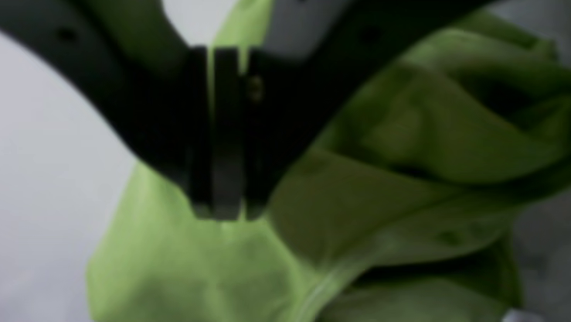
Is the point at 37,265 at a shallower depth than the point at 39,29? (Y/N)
N

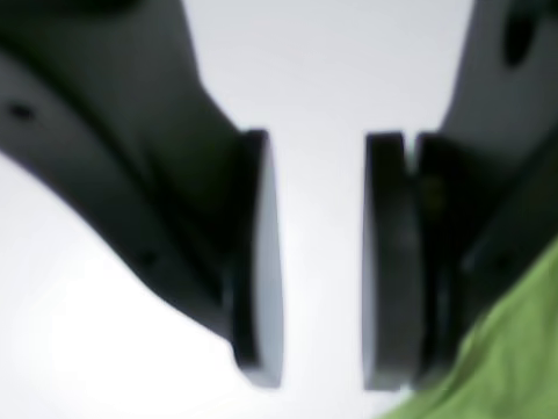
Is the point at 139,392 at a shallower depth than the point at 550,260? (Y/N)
N

